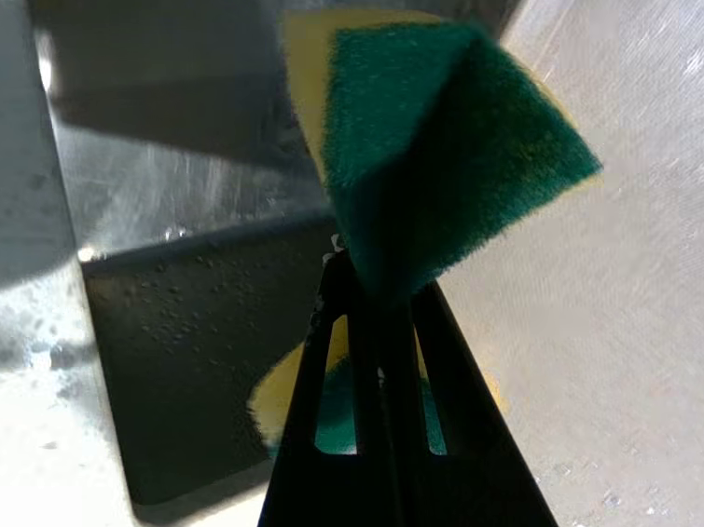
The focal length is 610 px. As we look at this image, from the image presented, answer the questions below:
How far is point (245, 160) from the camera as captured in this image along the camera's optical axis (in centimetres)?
43.1

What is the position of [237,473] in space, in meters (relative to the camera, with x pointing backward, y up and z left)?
(-0.247, -0.088, 0.048)

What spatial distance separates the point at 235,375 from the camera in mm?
308

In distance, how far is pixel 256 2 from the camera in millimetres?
402

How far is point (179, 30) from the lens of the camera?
1.238 ft

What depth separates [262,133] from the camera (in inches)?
17.09

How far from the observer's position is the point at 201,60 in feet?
1.282

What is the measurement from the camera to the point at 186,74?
387 millimetres

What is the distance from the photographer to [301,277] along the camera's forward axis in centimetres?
40.1

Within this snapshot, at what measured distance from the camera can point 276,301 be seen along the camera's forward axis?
0.374 meters
